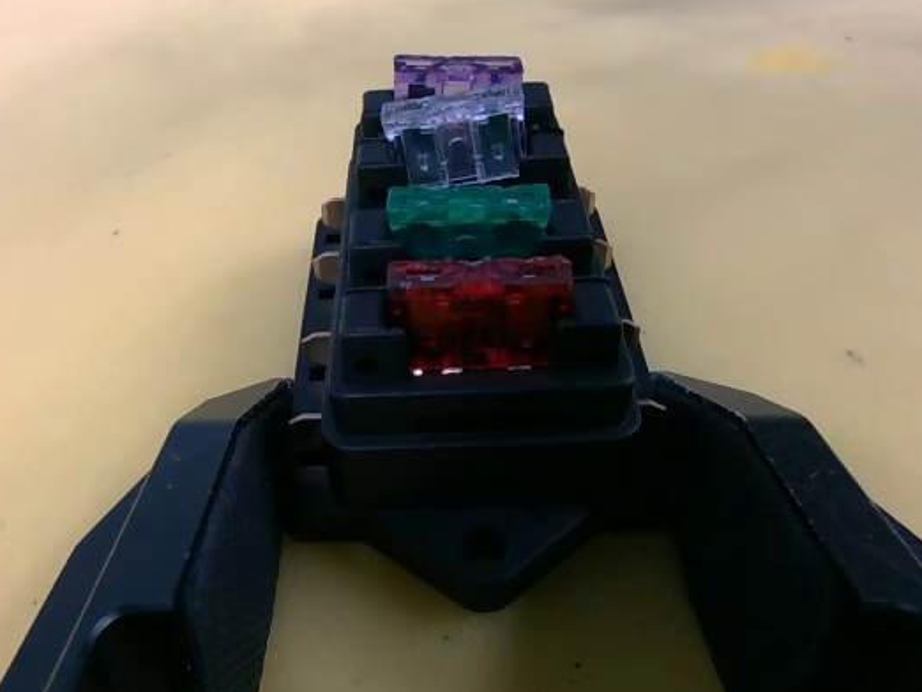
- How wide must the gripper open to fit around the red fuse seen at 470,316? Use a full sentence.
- The physical width of the red fuse seen at 470,316 comes out to 0.013 m.
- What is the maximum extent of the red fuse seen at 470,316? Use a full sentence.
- The physical length of the red fuse seen at 470,316 comes to roughly 0.021 m.
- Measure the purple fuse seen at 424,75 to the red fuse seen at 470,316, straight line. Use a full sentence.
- A string stretched from the purple fuse seen at 424,75 to the red fuse seen at 470,316 would measure 0.054 m.
